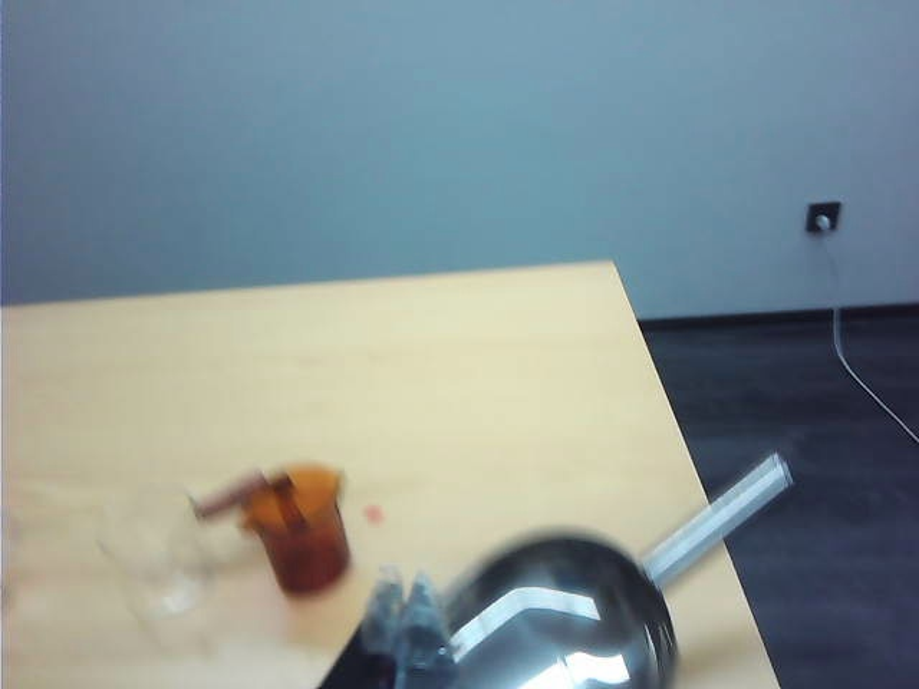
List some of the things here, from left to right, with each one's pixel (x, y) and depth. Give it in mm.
1. clear glass: [151, 534], 478 mm
2. black frying pan: [559, 610], 363 mm
3. black wall socket: [830, 210], 1922 mm

